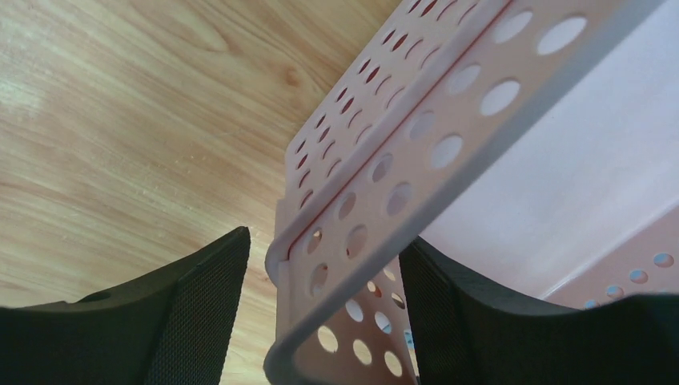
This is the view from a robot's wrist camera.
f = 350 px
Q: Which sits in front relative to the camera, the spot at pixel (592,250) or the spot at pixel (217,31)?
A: The spot at pixel (217,31) is closer to the camera.
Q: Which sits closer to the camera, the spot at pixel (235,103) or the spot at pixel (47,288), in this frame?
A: The spot at pixel (235,103) is in front.
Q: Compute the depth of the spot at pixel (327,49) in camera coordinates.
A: Estimated at 161mm.
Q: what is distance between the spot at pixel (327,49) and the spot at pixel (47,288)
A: Roughly 202mm.
